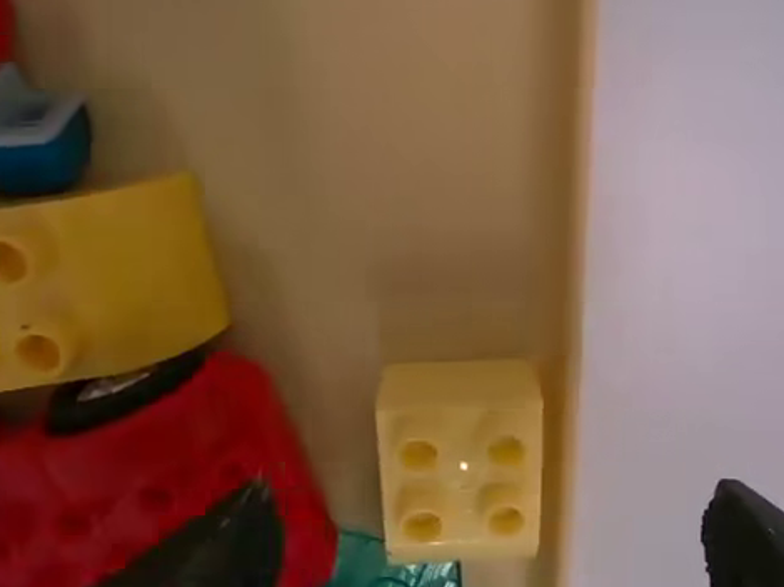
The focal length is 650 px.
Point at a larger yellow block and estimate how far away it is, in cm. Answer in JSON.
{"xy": [70, 285], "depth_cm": 10.7}
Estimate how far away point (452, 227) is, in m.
0.132
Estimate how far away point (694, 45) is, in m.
0.123
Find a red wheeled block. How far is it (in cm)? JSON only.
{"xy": [124, 509], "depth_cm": 11.5}
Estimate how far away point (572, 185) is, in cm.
13.0
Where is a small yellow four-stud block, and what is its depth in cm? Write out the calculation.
Position in the image: (459, 461)
Edge pixels: (458, 362), (464, 558)
Size in the image = √((464 − 458)² + (558 − 362)²) = 196 px
Real size ≈ 4.1 cm
Depth = focal length × real size ÷ size in the image = 650 × 4.1 ÷ 196 = 13.6 cm
